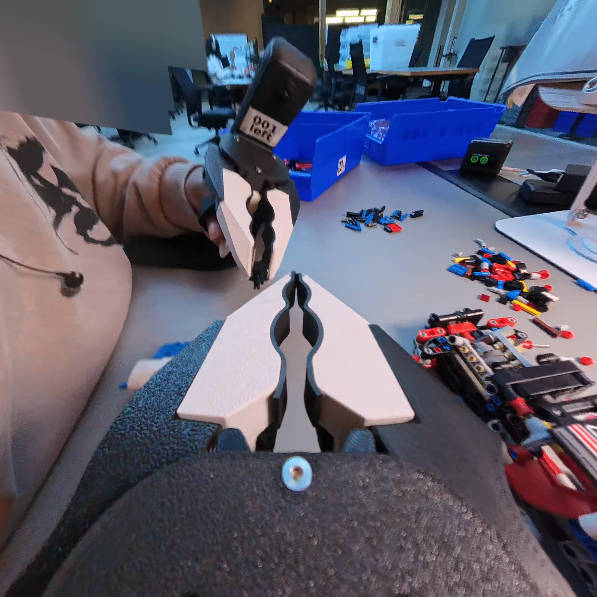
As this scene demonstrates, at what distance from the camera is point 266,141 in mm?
255

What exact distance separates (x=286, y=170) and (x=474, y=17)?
6533 millimetres

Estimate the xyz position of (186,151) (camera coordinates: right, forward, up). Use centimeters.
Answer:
(-154.6, 344.5, 201.6)

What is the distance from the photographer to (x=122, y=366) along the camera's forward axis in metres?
0.225

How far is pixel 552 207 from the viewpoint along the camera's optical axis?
419mm

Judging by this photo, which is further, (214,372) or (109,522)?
(214,372)

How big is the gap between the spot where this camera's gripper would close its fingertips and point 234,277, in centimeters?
17.9

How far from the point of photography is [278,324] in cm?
9.7

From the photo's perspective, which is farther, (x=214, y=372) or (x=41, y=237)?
(x=41, y=237)

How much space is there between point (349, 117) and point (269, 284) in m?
0.526

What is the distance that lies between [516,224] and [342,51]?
5608mm

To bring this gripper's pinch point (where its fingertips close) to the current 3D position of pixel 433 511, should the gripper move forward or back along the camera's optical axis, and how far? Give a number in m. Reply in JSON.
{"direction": "back", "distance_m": 0.108}

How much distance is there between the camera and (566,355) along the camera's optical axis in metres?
0.216

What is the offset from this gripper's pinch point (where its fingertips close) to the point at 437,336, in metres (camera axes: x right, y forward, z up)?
(0.112, 0.050, -0.045)

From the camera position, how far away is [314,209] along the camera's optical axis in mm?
448

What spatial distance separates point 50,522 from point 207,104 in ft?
17.892

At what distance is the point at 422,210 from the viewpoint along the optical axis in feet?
1.347

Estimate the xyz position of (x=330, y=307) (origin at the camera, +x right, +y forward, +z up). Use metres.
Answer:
(0.013, 0.104, -0.004)

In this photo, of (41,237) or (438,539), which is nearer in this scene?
(438,539)

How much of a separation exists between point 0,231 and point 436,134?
2.437ft

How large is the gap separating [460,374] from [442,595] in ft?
0.595

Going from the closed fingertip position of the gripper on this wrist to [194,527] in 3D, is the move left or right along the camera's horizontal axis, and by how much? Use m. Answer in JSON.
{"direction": "left", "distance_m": 0.018}

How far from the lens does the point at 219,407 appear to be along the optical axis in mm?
66

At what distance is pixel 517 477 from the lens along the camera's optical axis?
0.139 meters

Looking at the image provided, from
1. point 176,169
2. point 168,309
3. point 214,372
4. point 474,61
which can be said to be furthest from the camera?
point 474,61

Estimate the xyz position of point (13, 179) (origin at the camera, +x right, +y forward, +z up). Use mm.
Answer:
(-229, 201, 95)

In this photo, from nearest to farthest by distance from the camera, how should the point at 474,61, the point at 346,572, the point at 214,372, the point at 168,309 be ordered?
1. the point at 346,572
2. the point at 214,372
3. the point at 168,309
4. the point at 474,61
